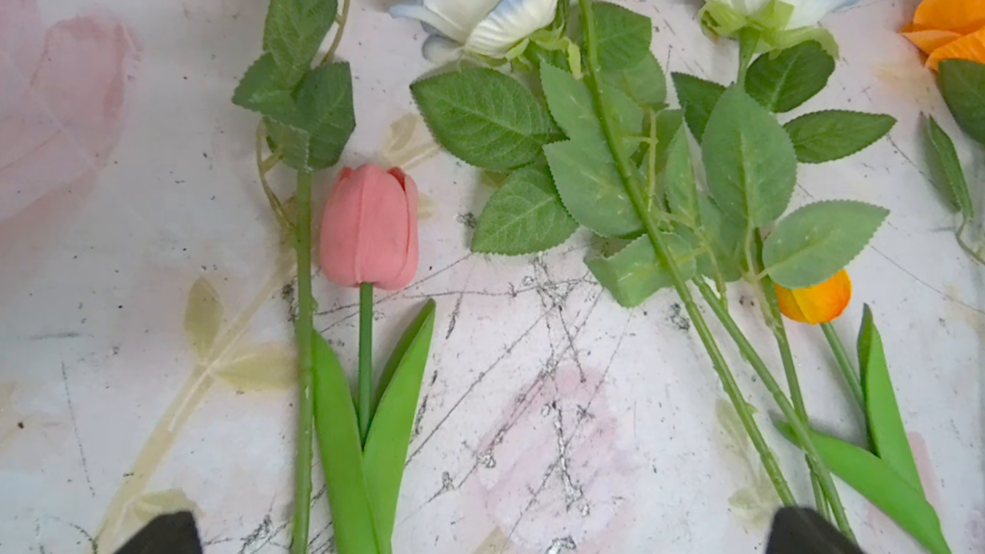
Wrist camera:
**Give me the range from the camera to the pink tulip at (370, 229). [inches] No need to be exact. Leave out the unit.**
8

**Quick one: is the pink tulip at (370, 229) under 2 inches wide? True or false?**
True.

